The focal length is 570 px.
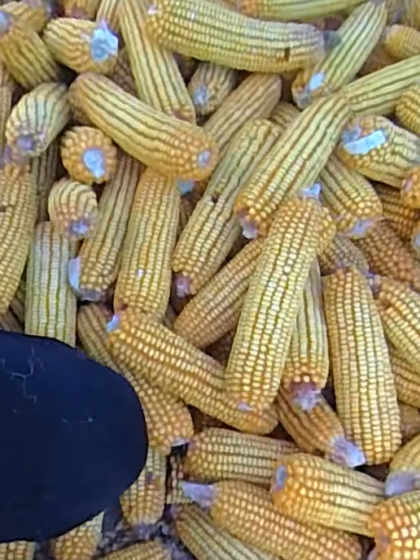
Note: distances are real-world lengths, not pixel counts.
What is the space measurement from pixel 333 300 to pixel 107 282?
23.0 cm

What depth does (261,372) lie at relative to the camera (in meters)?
0.51

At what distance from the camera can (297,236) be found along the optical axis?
51.3 cm

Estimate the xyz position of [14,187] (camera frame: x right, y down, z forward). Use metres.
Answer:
(-0.211, -0.100, 0.619)

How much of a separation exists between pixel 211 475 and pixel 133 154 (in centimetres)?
33.8

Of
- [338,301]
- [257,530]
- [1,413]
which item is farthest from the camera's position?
[338,301]

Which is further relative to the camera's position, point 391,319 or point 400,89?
point 400,89

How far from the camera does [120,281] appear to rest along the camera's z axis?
22.81 inches

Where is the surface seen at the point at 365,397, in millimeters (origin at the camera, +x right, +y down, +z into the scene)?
(144, 109, 528)

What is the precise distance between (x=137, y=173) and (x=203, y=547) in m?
0.39

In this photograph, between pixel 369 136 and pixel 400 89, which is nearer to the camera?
pixel 369 136

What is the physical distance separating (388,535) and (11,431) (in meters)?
0.31

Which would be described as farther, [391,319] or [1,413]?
[391,319]

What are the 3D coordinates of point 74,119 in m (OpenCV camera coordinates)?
(-0.167, -0.198, 0.712)

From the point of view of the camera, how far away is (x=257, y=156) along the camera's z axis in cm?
59.5

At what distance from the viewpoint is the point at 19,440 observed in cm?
40.4

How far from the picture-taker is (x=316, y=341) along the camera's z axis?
0.53 m

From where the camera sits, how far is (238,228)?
582 millimetres

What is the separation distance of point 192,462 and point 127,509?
3.10 inches

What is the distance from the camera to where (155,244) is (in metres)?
0.59

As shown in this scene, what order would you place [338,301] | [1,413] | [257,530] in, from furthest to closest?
[338,301], [257,530], [1,413]

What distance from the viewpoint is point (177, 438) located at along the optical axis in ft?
1.78

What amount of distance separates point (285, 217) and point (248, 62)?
0.24m
